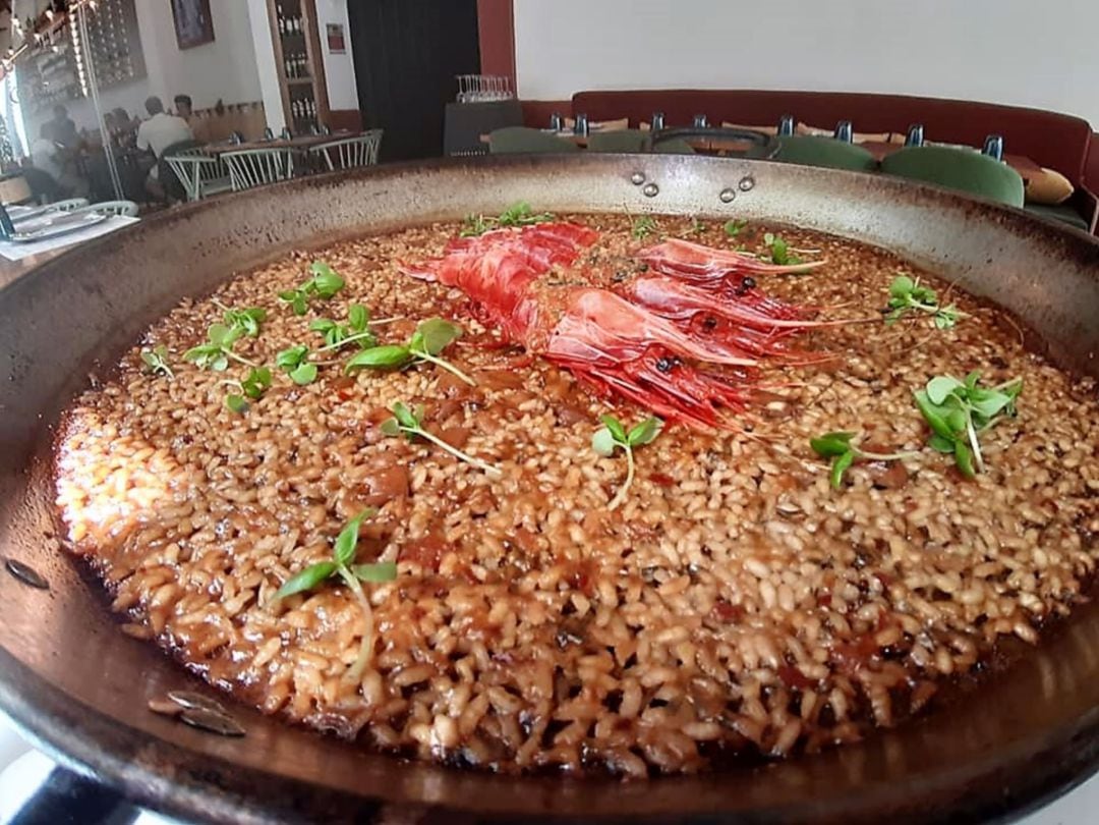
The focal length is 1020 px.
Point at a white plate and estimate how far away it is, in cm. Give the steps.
Pixel: (55, 225)
Opposite edges: (8, 238), (109, 214)
Apparent size = √((109 − 8)² + (238 − 214)²) = 104 px
Actual size ≈ 20.0 cm
Depth = focal length × actual size / apparent size = 1020 × 20.0 / 104 = 196.2 cm
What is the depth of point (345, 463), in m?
1.06
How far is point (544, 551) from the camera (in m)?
0.96
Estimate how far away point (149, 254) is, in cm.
133.7
